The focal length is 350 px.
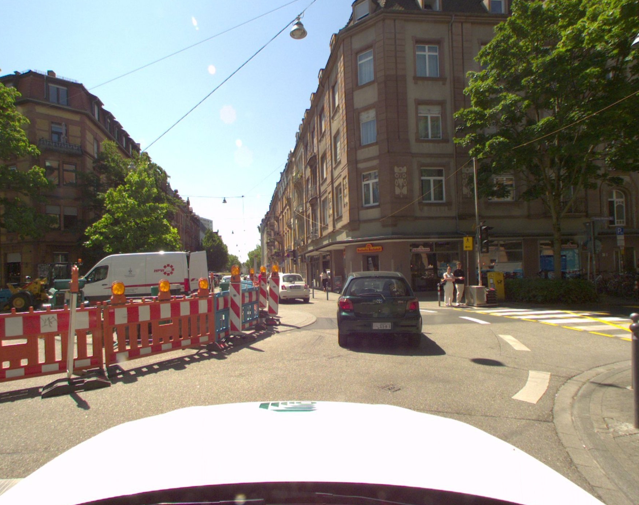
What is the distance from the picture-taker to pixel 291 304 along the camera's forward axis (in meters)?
16.7

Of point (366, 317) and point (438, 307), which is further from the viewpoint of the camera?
point (438, 307)

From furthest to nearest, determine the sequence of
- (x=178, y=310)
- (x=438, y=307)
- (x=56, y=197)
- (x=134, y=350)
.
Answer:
(x=56, y=197)
(x=438, y=307)
(x=178, y=310)
(x=134, y=350)

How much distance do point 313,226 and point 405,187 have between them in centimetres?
1663

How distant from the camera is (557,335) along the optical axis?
855 centimetres

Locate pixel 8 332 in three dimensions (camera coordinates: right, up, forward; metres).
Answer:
(-4.41, -1.12, 4.52)

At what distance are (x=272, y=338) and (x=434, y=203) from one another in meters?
15.4

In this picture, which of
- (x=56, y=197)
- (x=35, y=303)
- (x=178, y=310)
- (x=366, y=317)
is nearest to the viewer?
(x=178, y=310)

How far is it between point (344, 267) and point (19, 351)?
2016 cm

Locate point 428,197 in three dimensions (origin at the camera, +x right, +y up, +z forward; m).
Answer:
(6.02, 3.03, 20.95)

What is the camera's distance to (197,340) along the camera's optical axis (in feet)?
21.6

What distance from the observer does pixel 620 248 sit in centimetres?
2233

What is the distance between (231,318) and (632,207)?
25786 mm

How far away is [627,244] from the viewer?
20.3 meters

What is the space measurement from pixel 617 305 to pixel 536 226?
24.9 ft

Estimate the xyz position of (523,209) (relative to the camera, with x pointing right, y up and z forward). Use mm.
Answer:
(11380, 2384, 21543)

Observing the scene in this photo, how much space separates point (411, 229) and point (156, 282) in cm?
1360

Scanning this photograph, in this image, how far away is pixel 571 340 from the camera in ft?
26.2

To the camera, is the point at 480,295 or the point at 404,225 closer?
the point at 480,295

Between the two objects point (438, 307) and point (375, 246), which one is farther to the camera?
point (375, 246)

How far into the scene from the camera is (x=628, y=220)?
907 inches

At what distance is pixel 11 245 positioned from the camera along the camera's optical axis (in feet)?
88.3

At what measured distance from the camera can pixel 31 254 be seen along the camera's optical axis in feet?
87.2
